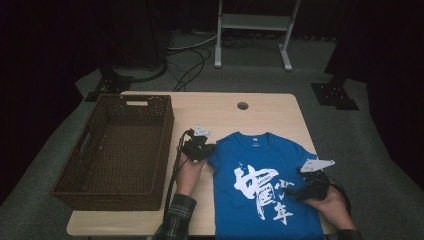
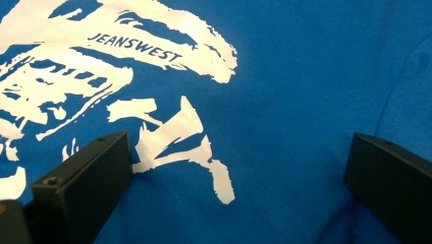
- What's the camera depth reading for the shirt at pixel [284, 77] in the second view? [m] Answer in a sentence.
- The camera is separated from the shirt at pixel [284, 77] in the second view by 0.117m.
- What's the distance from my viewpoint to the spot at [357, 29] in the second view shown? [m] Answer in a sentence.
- The spot at [357, 29] in the second view shown lies at roughly 0.130m from the camera.
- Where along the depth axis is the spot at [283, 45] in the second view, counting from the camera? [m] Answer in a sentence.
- The camera is separated from the spot at [283, 45] in the second view by 0.126m.
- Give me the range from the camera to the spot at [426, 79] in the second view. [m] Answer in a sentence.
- The camera sees the spot at [426, 79] in the second view at a depth of 0.100m.
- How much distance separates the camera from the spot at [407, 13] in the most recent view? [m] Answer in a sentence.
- In camera coordinates, the spot at [407, 13] in the most recent view has a depth of 0.135m.
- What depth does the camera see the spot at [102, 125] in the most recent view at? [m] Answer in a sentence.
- Measured from the camera, the spot at [102, 125] in the most recent view is 0.103m away.
